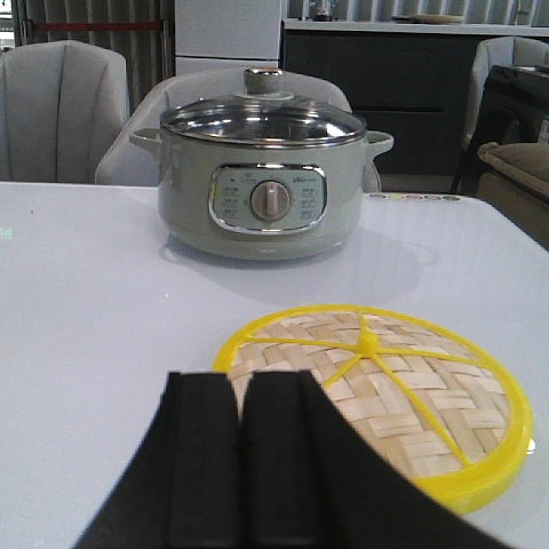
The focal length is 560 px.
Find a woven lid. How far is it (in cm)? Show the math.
Location: (437, 406)
Edge pixels: (251, 323), (524, 456)
Apparent span = √((524 - 251)² + (456 - 323)²) = 304 px
Physical span ≈ 21.5 cm
Depth = focal length · physical span / apparent span = 560 · 21.5 / 304 = 39.6 cm
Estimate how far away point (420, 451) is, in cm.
33.4
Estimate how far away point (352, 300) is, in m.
0.561
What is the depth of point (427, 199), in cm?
87.1
